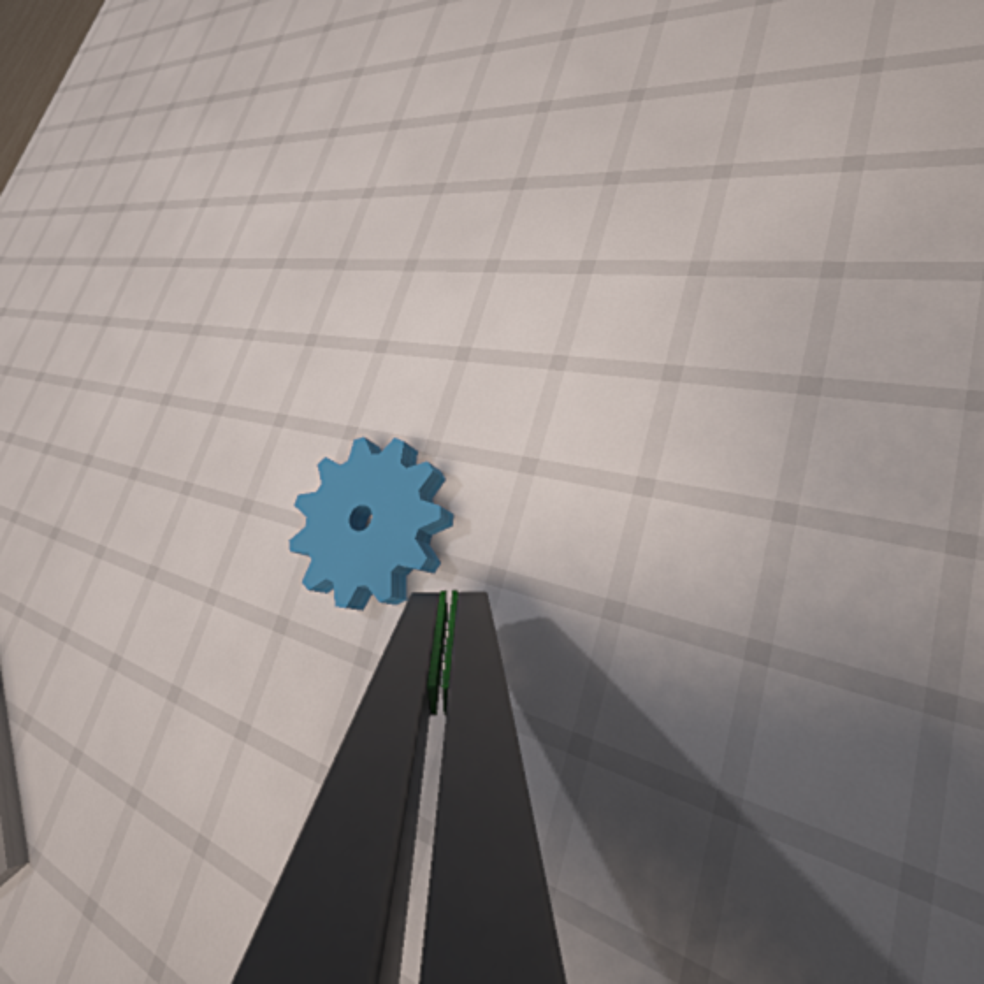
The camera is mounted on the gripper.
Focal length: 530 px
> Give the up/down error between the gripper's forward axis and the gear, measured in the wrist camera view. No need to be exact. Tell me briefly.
A correction of 5mm up.
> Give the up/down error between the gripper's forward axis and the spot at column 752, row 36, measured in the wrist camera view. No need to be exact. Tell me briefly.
A correction of 127mm up.
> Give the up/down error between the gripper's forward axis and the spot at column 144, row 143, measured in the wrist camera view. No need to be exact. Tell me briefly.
A correction of 118mm up.
